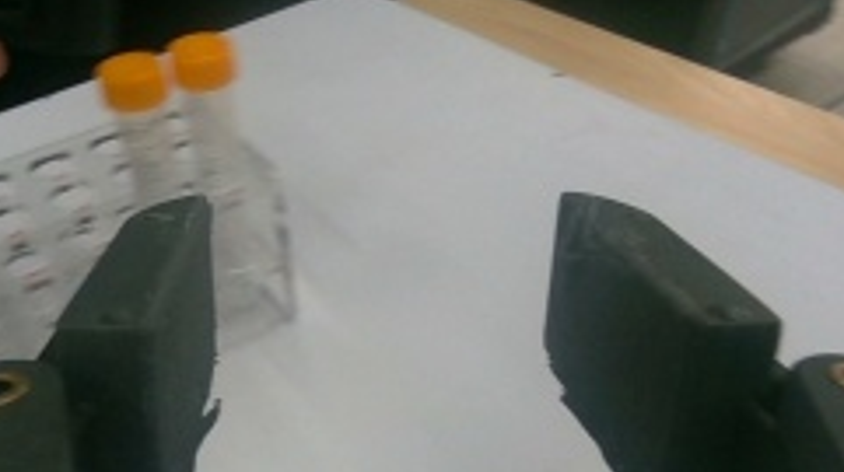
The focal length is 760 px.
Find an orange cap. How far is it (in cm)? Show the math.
Pixel: (131, 71)
Edge pixels: (103, 82), (166, 82)
Span in the image = 166 - 103 = 63 px
Physical span ~ 1.9 cm
Distance = focal length * physical span / span in the image = 760 * 1.9 / 63 = 22.9 cm
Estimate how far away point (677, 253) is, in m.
0.085
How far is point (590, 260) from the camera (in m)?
0.091
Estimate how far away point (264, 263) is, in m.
0.290
